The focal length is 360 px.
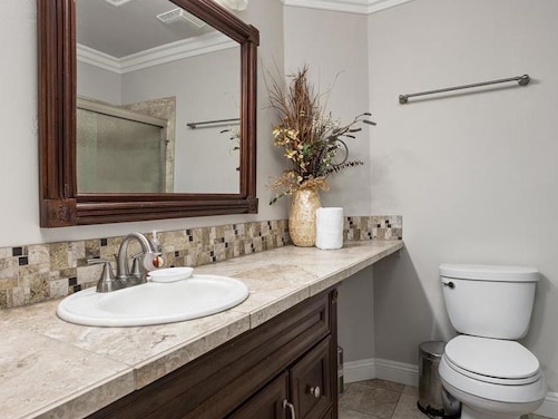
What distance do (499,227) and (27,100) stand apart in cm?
212

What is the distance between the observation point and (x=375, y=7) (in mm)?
2204

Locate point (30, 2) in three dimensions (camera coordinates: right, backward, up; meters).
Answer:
(-0.65, -0.92, 0.54)

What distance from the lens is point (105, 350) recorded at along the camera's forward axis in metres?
0.60

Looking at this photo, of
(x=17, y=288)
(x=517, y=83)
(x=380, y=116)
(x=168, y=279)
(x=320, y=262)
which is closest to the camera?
(x=17, y=288)

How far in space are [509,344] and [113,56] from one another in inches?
78.6

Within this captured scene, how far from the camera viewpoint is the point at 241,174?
66.9 inches

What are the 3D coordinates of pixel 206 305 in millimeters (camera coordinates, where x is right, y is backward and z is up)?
(-163, -800, -215)

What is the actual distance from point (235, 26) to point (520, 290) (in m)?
1.83

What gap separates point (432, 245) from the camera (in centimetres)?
207

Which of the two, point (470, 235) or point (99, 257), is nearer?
point (99, 257)

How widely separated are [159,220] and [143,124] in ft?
1.13

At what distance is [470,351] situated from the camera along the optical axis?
1.56 metres

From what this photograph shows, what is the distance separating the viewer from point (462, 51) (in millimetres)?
1983

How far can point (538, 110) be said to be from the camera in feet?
5.96

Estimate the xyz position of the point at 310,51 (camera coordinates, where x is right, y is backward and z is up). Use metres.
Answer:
(0.19, -2.13, 0.95)

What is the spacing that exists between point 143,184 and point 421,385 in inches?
68.7

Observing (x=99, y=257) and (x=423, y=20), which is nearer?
(x=99, y=257)

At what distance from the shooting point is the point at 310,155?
6.14 ft

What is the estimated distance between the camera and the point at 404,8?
7.01 ft

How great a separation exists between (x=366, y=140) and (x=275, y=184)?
0.72m

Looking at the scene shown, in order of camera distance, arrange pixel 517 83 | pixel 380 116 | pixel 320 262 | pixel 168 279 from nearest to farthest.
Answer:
pixel 168 279, pixel 320 262, pixel 517 83, pixel 380 116
